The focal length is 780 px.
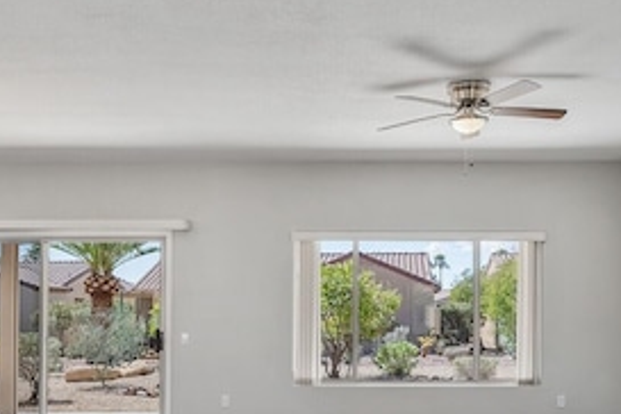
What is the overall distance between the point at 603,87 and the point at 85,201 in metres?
4.67

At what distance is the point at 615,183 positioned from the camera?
755 centimetres

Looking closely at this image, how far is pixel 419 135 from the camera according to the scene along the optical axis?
6.49 meters

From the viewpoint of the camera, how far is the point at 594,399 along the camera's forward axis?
7.29 metres

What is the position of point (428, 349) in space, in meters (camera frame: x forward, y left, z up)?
(7.53, -1.16, -1.39)

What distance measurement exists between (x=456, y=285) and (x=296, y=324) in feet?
5.25

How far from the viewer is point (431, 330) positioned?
7.57m

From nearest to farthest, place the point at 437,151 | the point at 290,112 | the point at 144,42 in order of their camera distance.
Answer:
the point at 144,42 < the point at 290,112 < the point at 437,151

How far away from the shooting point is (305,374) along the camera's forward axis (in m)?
7.33

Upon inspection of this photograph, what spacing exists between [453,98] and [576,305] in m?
3.34

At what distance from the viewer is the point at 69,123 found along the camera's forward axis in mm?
6072

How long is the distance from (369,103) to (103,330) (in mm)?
3566

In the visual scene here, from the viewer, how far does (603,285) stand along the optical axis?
24.4 ft

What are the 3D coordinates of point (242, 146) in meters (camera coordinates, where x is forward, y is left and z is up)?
(6.86, 0.59, 0.50)

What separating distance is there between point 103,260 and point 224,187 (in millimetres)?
1351

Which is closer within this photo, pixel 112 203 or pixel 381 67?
pixel 381 67

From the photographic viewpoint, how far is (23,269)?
7.45 meters

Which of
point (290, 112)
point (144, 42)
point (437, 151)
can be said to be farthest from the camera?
point (437, 151)

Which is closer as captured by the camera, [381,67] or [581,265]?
[381,67]

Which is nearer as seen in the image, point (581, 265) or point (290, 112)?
point (290, 112)

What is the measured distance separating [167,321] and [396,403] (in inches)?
91.3

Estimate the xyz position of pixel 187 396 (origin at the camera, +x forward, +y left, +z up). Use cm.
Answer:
(726, 116, -180)

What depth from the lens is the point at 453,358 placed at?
296 inches
